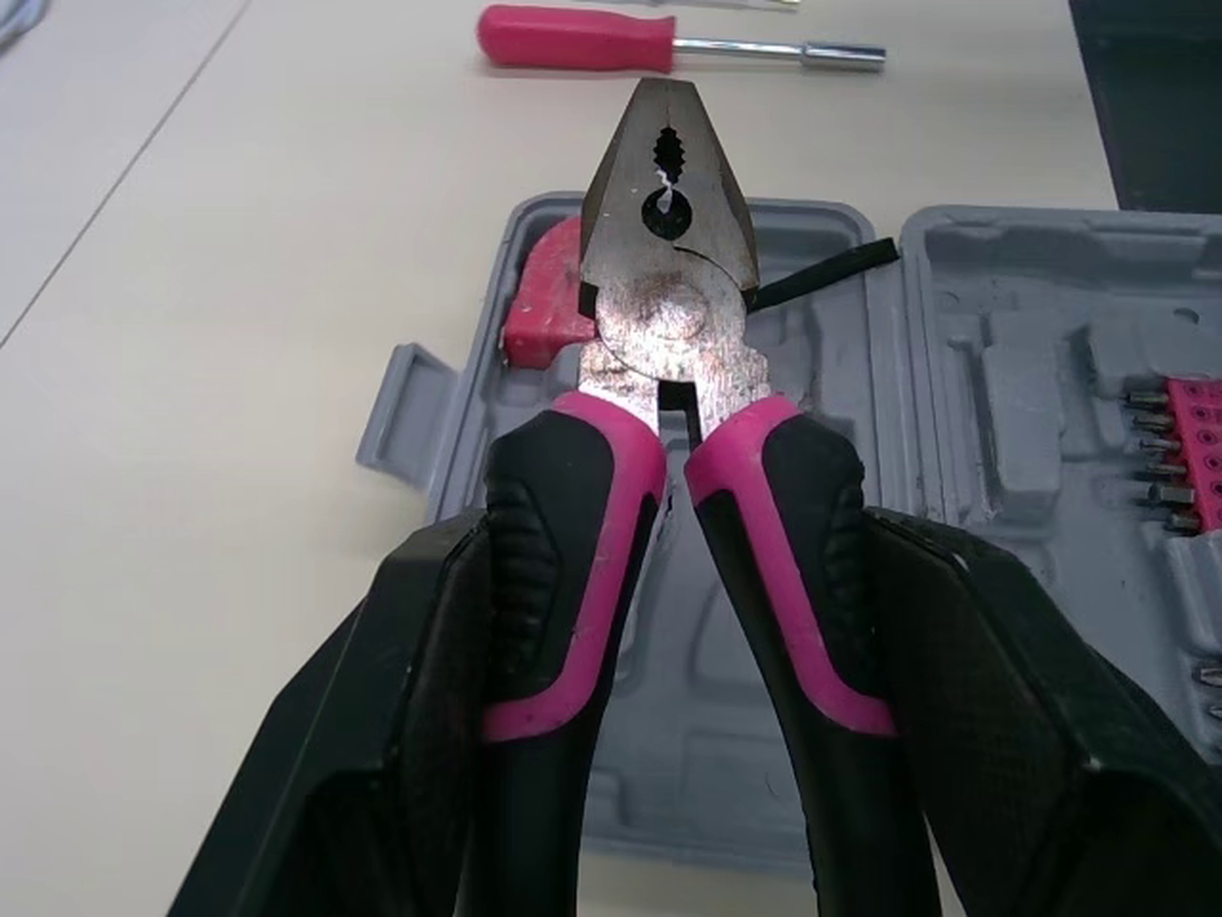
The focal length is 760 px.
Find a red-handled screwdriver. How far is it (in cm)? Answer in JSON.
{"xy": [520, 37], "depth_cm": 32.1}
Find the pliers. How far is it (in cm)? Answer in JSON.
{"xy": [575, 478], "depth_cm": 8.9}
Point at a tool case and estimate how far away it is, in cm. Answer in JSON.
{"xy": [974, 363], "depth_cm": 21.4}
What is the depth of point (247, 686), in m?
0.20
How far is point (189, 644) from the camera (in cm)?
20.8
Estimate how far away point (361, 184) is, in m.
0.30
